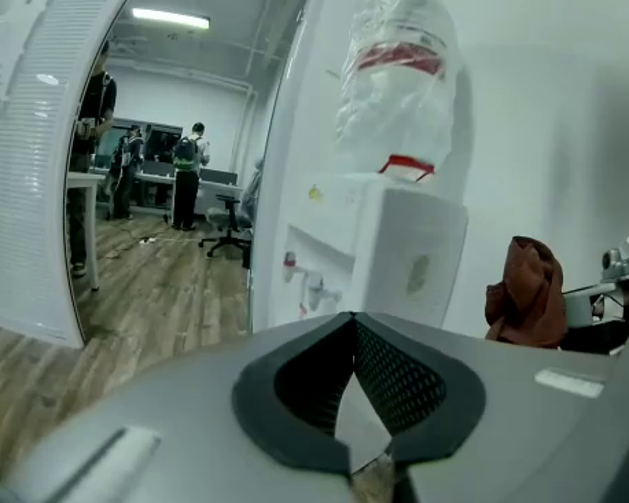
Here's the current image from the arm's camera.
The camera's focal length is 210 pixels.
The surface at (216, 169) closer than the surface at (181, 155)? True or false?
false
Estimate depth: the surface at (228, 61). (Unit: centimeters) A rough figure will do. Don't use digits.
two hundred forty-seven centimetres
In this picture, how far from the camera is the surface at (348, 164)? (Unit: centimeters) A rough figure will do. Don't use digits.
thirty-six centimetres
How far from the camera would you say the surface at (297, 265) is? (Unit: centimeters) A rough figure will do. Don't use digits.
forty-one centimetres
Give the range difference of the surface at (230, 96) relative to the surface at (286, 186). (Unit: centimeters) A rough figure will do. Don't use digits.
two hundred twenty-six centimetres
